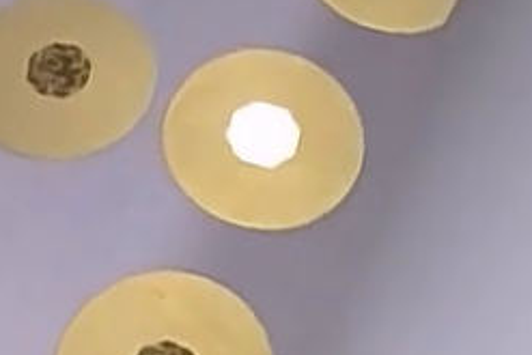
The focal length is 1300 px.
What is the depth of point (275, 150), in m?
0.388
